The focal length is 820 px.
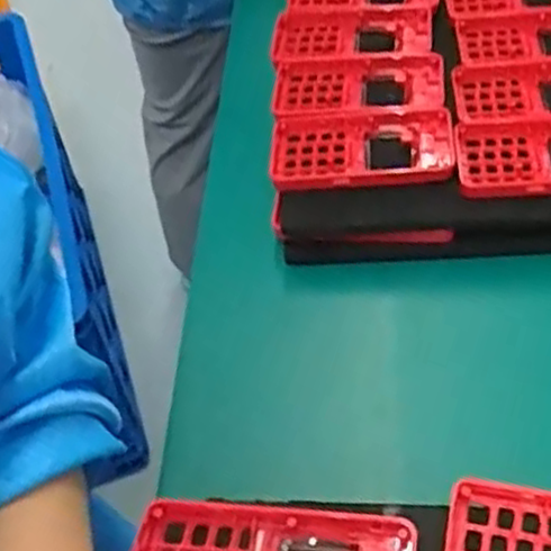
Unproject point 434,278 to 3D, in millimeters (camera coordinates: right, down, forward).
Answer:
(109, 2, 553)

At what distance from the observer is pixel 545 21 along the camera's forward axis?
0.63 meters

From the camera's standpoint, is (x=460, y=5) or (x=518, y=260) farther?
(x=460, y=5)

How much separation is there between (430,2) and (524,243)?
236mm

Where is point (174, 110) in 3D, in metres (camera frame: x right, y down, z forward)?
(-0.138, -0.229, 1.149)

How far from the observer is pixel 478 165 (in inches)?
21.25

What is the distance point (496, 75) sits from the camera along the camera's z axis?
594 millimetres

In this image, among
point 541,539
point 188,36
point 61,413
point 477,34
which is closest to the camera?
point 541,539

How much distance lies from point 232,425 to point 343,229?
0.15 m

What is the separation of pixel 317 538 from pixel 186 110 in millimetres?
811

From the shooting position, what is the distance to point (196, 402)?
56.1 cm

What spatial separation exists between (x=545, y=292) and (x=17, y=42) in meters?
1.20

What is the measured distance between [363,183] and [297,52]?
0.17 meters

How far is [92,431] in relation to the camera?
413 mm

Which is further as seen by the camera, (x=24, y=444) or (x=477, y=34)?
(x=477, y=34)

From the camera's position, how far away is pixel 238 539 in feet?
1.23

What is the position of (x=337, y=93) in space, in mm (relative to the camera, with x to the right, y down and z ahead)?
(47, -136, 608)

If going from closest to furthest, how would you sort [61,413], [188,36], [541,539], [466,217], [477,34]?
[541,539] < [61,413] < [466,217] < [477,34] < [188,36]

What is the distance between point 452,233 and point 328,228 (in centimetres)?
8.2

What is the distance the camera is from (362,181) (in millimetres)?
538

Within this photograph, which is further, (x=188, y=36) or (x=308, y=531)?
(x=188, y=36)

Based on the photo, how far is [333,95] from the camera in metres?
0.61

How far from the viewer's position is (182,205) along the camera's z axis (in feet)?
4.20
